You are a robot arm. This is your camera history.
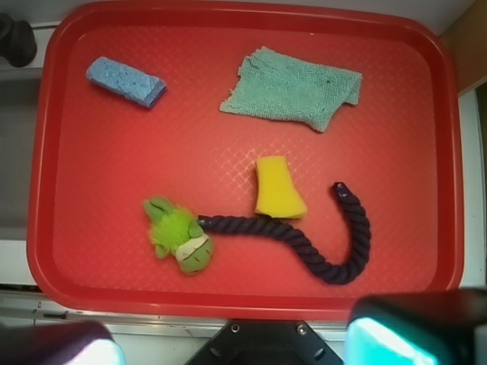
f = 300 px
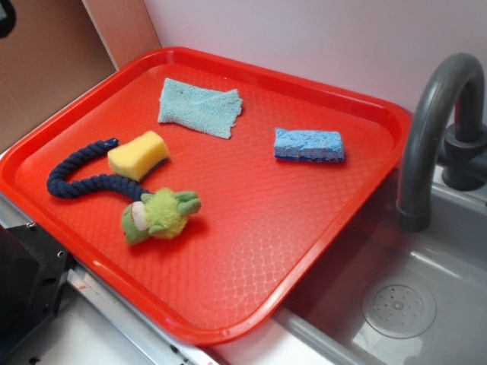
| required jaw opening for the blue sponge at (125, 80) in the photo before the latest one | 2.9 cm |
